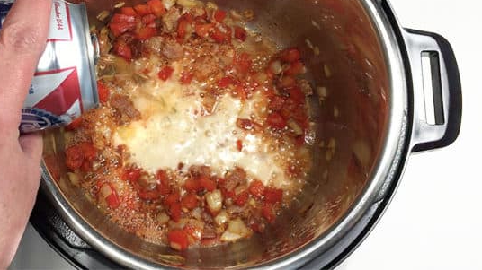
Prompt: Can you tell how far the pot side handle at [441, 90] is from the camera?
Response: About 47 centimetres.

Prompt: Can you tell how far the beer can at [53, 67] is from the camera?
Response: About 40 centimetres.

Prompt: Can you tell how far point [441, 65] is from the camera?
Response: About 47 centimetres.

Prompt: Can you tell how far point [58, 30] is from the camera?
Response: About 41 centimetres.

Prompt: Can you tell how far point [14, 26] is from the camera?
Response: About 38 centimetres.

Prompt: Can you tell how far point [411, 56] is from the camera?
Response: About 47 centimetres.

